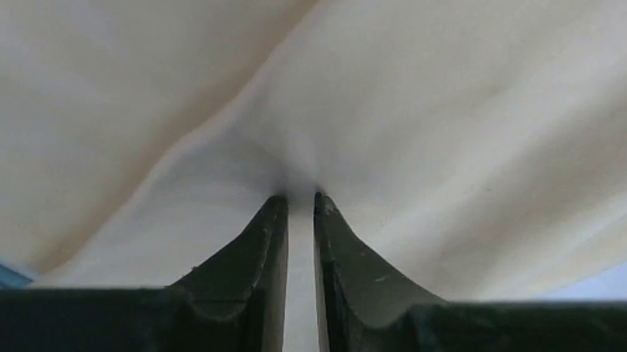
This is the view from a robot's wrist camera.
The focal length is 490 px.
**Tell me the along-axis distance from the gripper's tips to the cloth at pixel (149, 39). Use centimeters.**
1.3 cm

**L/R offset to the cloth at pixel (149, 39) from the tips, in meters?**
left 0.036 m

